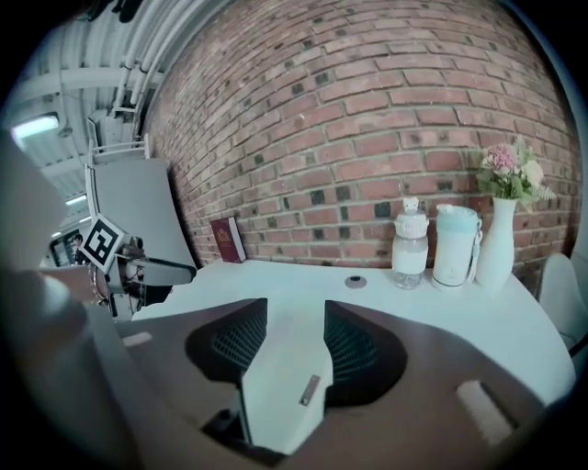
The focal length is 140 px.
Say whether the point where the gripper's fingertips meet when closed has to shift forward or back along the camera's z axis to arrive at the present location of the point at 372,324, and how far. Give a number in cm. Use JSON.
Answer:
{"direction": "back", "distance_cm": 4.9}

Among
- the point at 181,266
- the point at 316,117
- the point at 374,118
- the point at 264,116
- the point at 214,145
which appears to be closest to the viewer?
the point at 181,266

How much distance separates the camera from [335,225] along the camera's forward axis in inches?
15.94

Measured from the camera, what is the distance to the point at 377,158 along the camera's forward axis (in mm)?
295

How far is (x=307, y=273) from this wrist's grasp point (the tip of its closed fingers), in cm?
34.7

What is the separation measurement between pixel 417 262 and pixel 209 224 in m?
0.91

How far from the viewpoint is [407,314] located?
20.0cm

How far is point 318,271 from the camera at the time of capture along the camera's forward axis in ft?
1.43

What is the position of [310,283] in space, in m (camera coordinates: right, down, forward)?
(0.044, 0.147, 0.386)

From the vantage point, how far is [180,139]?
63.5 centimetres

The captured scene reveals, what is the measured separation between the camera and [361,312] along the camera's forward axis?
6.9 cm

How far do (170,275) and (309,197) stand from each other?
38.0 cm

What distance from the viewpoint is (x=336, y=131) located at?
1.028ft

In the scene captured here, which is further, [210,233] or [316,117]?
[210,233]

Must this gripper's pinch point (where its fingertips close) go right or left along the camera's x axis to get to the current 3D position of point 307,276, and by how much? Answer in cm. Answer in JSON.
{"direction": "right", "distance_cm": 4.3}

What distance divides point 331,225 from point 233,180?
432 mm

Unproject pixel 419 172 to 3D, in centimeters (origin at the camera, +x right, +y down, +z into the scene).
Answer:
(30.2, -14.8, 25.7)

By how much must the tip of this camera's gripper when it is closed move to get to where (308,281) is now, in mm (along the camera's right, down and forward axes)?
(44, 93, 292)

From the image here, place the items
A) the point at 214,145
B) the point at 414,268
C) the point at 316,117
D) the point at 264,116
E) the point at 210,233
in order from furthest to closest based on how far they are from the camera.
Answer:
the point at 210,233
the point at 214,145
the point at 264,116
the point at 316,117
the point at 414,268

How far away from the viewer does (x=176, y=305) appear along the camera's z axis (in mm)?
374

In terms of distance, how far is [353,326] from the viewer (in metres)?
0.06

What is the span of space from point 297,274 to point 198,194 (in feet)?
2.32

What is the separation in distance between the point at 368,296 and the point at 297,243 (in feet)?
0.94

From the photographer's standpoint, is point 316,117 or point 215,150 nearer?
point 316,117

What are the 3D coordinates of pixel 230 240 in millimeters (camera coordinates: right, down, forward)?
(-297, 38, 593)

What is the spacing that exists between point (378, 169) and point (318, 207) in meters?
0.20
